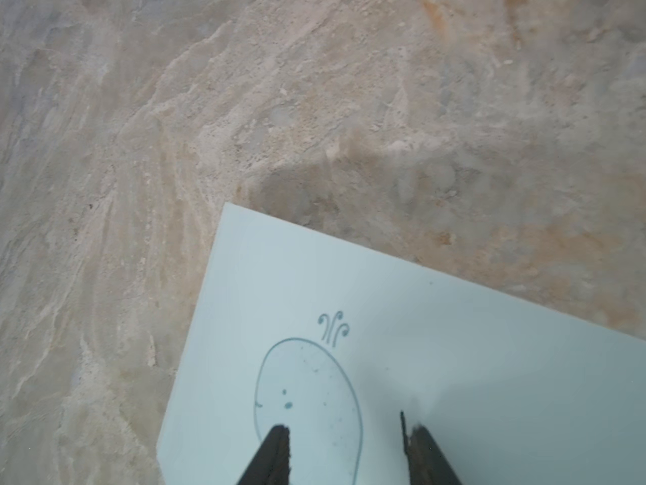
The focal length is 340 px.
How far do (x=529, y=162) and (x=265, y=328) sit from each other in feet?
0.513

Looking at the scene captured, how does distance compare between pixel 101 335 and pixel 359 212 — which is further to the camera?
pixel 101 335

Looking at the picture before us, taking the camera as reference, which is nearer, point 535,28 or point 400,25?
point 535,28

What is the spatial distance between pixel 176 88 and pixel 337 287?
23.5cm

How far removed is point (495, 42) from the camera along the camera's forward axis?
184 mm

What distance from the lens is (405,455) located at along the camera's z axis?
0.120m

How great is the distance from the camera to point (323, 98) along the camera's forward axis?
229 mm

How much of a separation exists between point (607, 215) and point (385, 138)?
122 mm

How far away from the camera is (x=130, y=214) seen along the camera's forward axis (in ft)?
0.975

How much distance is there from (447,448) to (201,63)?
297 mm

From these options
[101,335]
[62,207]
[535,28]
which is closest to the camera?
[535,28]

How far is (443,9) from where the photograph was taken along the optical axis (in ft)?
0.656

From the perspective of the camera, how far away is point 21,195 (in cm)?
37.3

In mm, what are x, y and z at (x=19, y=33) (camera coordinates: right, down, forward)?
(-337, -219, 419)

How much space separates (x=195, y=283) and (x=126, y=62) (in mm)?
208

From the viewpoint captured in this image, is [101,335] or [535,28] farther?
[101,335]

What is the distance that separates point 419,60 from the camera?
203mm

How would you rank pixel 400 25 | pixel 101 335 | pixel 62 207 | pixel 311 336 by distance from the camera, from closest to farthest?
pixel 311 336
pixel 400 25
pixel 101 335
pixel 62 207

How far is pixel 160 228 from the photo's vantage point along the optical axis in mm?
280

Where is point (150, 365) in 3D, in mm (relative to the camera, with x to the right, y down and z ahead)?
(-128, 86, 266)

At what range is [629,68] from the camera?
15.3cm

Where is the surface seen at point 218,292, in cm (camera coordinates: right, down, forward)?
(-6.1, 2.8, 20.7)

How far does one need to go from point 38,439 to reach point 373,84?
1.267 feet
